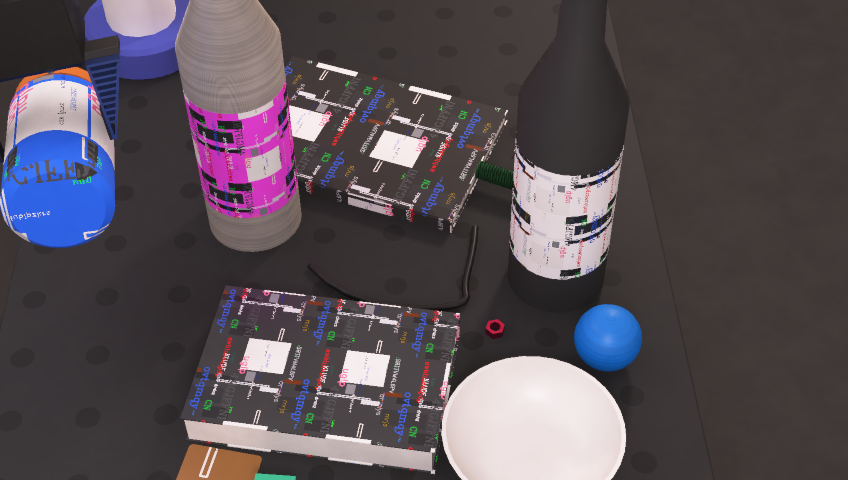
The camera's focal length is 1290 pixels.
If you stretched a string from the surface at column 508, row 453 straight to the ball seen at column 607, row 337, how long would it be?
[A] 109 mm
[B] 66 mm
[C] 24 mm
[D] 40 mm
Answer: [A] 109 mm
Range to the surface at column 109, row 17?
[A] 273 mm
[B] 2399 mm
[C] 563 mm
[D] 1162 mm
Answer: [D] 1162 mm
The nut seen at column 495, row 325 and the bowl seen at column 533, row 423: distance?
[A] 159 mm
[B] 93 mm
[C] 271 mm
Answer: [B] 93 mm
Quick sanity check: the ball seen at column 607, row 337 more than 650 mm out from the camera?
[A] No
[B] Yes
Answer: [B] Yes
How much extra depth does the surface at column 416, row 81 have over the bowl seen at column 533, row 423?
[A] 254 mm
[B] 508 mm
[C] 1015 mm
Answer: [A] 254 mm
